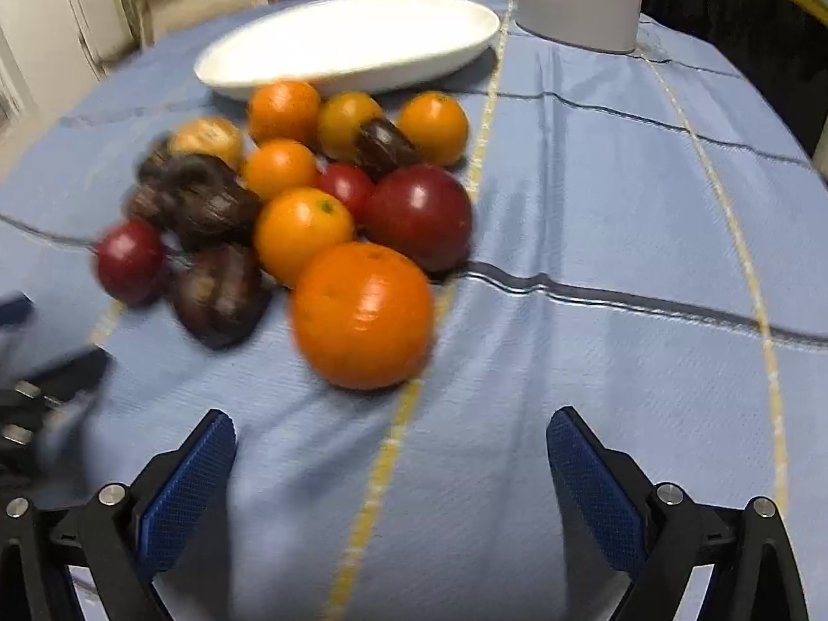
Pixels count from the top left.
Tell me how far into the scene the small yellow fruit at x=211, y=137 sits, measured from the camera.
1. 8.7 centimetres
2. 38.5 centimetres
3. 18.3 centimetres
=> 3. 18.3 centimetres
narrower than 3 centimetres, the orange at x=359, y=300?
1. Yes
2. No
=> 2. No
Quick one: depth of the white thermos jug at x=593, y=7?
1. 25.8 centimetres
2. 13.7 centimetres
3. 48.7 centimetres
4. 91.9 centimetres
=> 1. 25.8 centimetres
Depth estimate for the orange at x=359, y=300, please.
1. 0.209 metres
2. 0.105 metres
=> 2. 0.105 metres
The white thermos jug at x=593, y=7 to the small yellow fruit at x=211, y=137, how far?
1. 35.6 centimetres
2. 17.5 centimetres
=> 1. 35.6 centimetres
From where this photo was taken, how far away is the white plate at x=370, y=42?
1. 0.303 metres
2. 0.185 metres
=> 1. 0.303 metres
